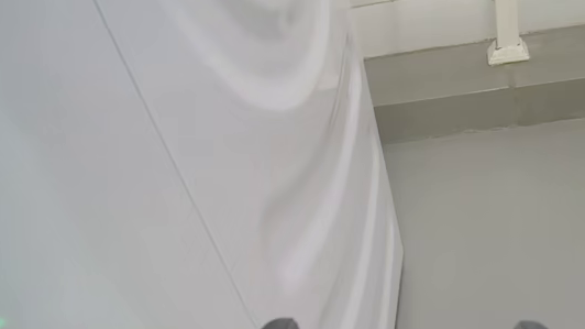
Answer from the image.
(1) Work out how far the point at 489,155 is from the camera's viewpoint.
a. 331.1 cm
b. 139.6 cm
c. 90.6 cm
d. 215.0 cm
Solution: c
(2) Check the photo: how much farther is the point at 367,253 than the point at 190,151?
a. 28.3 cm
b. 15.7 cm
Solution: a
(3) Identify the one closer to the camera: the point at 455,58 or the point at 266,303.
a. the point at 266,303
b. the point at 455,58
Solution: a
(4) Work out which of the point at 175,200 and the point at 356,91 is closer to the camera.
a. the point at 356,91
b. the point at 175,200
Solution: b
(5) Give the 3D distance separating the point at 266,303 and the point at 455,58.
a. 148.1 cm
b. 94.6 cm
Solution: b
